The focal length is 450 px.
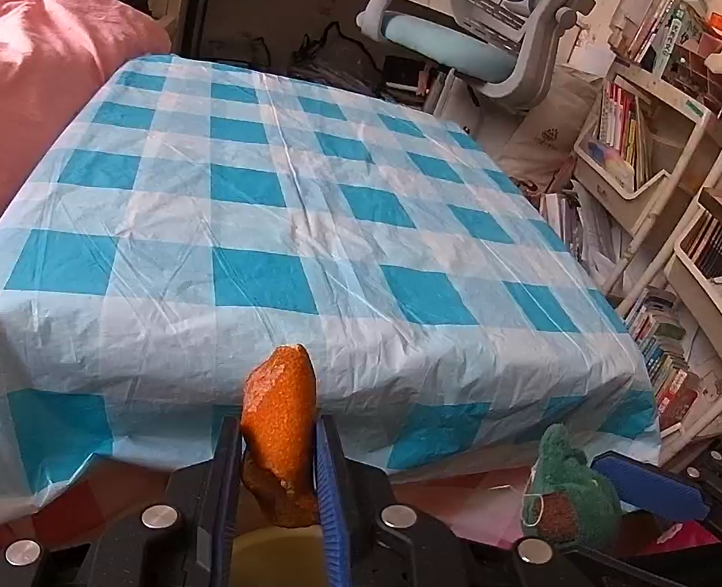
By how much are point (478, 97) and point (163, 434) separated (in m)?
1.232

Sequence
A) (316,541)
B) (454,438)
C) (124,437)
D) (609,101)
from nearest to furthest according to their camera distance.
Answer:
(124,437)
(454,438)
(316,541)
(609,101)

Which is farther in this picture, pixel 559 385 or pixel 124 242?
pixel 559 385

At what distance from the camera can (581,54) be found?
124.5cm

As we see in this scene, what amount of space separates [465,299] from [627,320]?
0.750 meters

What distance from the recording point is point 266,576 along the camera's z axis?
0.385 meters

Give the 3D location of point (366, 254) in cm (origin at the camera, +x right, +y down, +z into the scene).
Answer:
(0.4, -2.6, 30.2)

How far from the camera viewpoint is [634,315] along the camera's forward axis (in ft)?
2.745

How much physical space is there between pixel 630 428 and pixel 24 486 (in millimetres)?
460

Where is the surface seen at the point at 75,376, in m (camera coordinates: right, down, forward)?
(-0.131, 0.038, 0.178)

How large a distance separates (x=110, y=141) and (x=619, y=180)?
3.115 feet

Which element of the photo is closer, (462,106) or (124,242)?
(124,242)

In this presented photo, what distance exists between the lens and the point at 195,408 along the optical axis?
20.3cm

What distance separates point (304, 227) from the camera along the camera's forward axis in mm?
303

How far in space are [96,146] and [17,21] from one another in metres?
0.304

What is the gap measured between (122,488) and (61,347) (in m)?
0.159

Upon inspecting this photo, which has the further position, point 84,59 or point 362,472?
point 84,59

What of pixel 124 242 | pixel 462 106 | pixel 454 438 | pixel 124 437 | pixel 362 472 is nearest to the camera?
pixel 362 472

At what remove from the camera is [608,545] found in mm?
122

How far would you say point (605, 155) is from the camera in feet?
2.932

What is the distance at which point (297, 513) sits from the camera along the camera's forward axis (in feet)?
0.354

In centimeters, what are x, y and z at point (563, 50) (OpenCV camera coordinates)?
(73.6, -82.4, 128.9)

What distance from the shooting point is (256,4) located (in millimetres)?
1423
